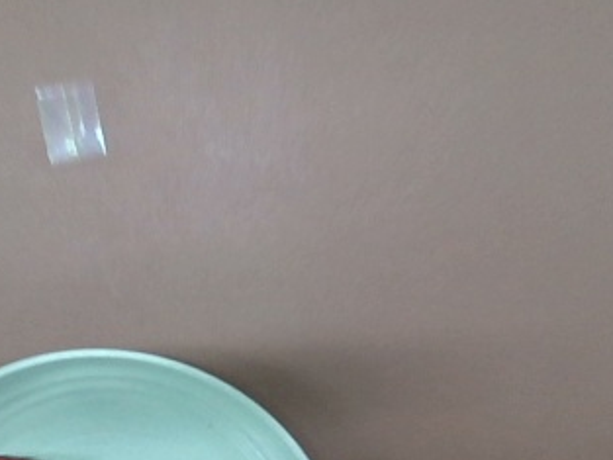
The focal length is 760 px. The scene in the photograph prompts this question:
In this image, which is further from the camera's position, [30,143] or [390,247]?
[390,247]

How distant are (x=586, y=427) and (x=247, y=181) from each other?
185 millimetres

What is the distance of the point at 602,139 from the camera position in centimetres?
34.7

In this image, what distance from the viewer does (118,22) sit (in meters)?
0.318

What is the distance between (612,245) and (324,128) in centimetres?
13.6

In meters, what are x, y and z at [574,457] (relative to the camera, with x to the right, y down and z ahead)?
(0.119, 0.102, 0.341)

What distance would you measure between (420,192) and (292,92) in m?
0.068

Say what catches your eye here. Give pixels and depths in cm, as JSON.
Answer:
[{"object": "plate", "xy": [165, 449], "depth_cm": 31.1}]

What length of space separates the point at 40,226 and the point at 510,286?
203mm

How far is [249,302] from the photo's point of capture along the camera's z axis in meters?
0.323

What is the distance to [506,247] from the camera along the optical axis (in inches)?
13.35

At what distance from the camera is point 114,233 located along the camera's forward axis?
31.5 centimetres

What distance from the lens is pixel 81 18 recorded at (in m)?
0.316

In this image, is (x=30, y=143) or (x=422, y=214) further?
(x=422, y=214)

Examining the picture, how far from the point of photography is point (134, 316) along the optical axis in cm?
31.5

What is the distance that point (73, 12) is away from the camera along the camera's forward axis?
12.43 inches

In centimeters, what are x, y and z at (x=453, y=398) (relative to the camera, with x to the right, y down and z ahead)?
(6.4, 7.4, 33.4)
